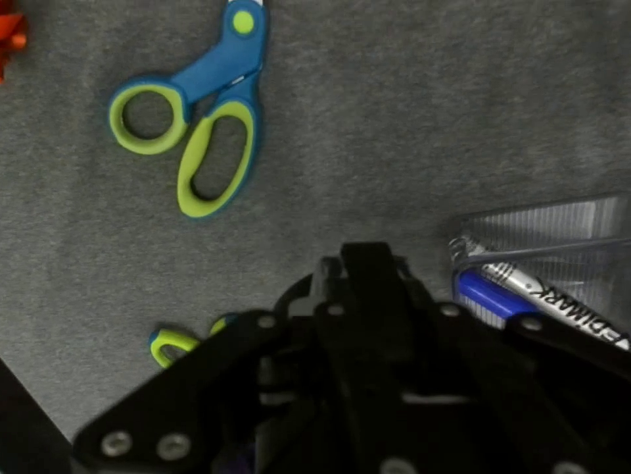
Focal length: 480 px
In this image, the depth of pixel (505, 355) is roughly 105 mm.
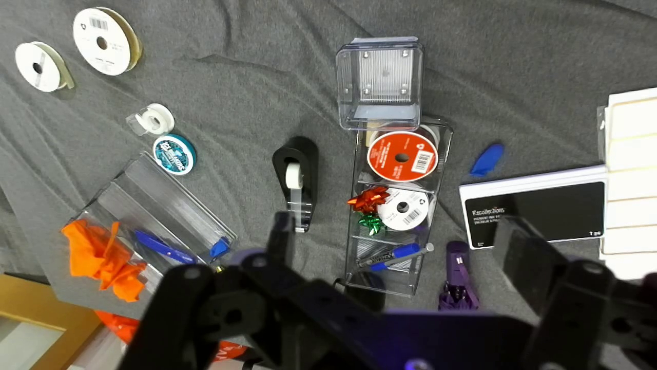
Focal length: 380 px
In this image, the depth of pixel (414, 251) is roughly 642 mm.
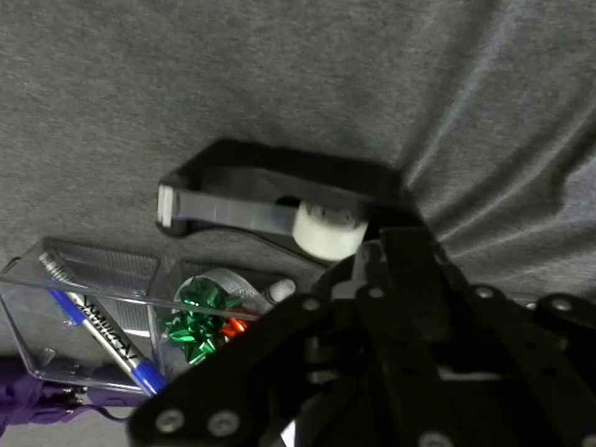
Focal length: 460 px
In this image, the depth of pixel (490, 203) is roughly 295 mm.
